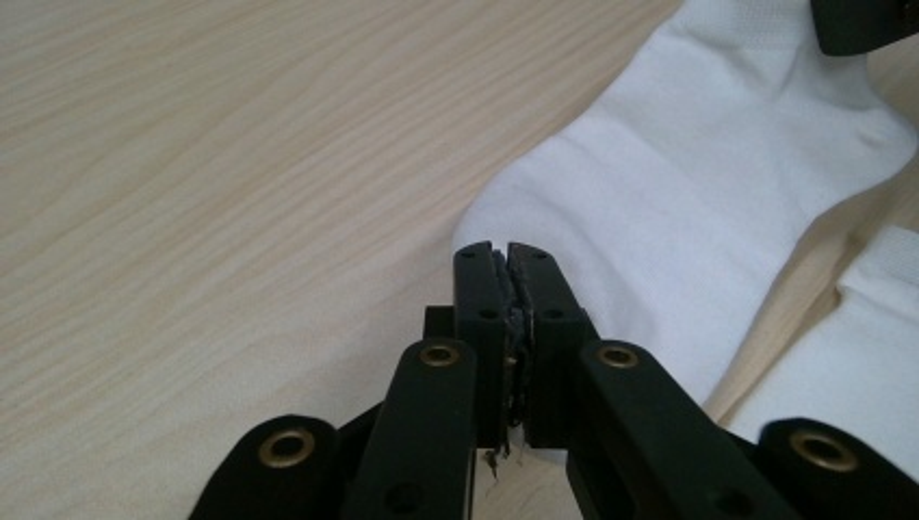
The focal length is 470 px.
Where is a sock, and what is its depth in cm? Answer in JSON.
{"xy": [738, 131], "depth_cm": 17.2}
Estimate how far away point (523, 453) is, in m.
0.130
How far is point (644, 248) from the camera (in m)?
0.148
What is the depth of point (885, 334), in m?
0.152
